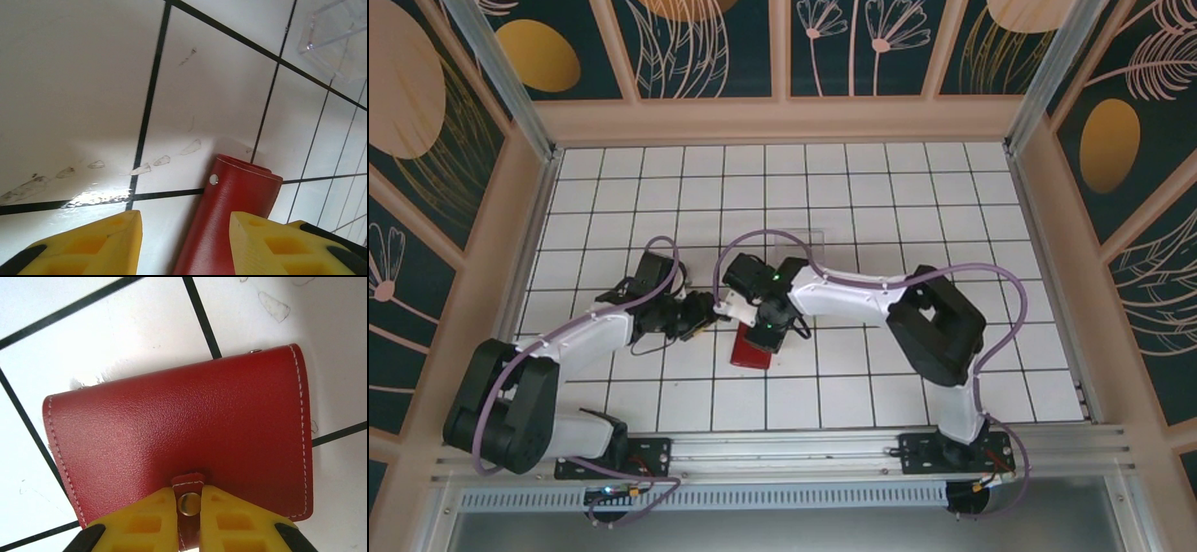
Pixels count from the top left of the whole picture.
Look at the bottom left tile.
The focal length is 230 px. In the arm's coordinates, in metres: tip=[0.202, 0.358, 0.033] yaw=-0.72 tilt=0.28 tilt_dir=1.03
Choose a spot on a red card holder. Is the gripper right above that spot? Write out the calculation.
Red card holder: at (177, 420)
Going straight down, the gripper lands at: (188, 500)
Gap right in the picture ≈ -0.003 m
Gap up in the picture ≈ 0.034 m
Picture right, in the arm's axes = (cos(yaw), sin(yaw)) = (cos(-0.72), sin(-0.72)) = (0.752, -0.659)
Picture up, in the arm's axes = (-sin(yaw), cos(yaw)) = (0.659, 0.752)
Move = gap right × picture right + gap up × picture up = -0.003 × (0.752, -0.659) + 0.034 × (0.659, 0.752) = (0.020, 0.028) m
New position = tip + move = (0.202, 0.358) + (0.020, 0.028) = (0.222, 0.386) m
Length of the move = √(0.020² + 0.028²) = 0.034 m
Lined up (within 0.02 m)? 0.034 ≥ 0.02, so no
